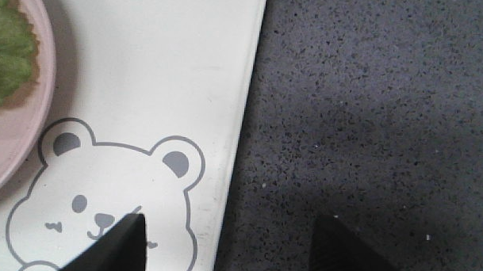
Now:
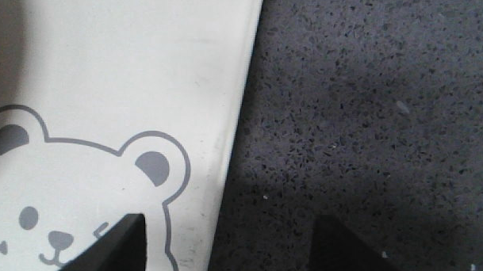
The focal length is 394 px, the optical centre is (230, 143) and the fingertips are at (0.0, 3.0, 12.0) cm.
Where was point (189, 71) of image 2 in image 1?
[204, 90]
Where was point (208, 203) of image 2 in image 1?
[219, 190]
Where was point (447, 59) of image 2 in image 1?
[401, 79]
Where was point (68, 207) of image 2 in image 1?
[110, 194]
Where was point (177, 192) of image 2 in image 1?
[195, 182]
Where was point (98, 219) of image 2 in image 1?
[134, 203]
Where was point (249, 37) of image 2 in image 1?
[249, 65]
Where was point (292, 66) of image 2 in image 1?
[282, 85]
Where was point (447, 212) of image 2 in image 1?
[406, 195]
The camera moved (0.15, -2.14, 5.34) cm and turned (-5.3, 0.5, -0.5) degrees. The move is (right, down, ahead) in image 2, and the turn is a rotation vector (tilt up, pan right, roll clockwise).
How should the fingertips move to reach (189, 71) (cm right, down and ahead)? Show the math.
Same point in image 1: (204, 90)
Lens distortion: small
Corrected for the turn = (204, 90) rotated by (5.3, -0.5, 0.5) degrees = (201, 52)
Parallax in y = 52 - 71 = -19 px
Pixels from centre = 52 - 143 = -91 px
Depth = (focal length · move down - pixels from centre · move ahead) / parallax = (394 · (-2.14) - (-91) · 5.34) / (-19) = (-843.16 - (-485.94)) / (-19) = -357.22 / (-19) = 18.8 cm
Right of the camera = (x - centre x) · depth / focal length = (189 - 230) · 18.8 / 394 = -2.0 cm
Down from the camera = (y - centre y) · depth / focal length = (71 - 143) · 18.8 / 394 = -3.4 cm
Offset = (right, down, depth) - fingertips = (-2.0, -3.4, 18.8) - (0.0, 3.0, 12.0) = (-2.0, -6.4, 6.8) cm
Between the fingers? no
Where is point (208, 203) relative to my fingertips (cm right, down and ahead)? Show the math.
Same point in image 1: (219, 190)
Lens distortion: small
Corrected for the turn = (219, 190) rotated by (5.3, -0.5, 0.5) degrees = (215, 153)
Parallax in y = 153 - 203 = -50 px
Pixels from centre = 153 - 143 = 10 px
Depth = (focal length · move down - pixels from centre · move ahead) / parallax = (394 · (-2.14) - 10 · 5.34) / (-50) = (-843.16 - 53.4) / (-50) = -896.56 / (-50) = 17.9 cm
Right of the camera = (x - centre x) · depth / focal length = (208 - 230) · 17.9 / 394 = -1.0 cm
Down from the camera = (y - centre y) · depth / focal length = (203 - 143) · 17.9 / 394 = 2.7 cm
Offset = (right, down, depth) - fingertips = (-1.0, 2.7, 17.9) - (0.0, 3.0, 12.0) = (-1.0, -0.3, 5.9) cm
Between the fingers? no
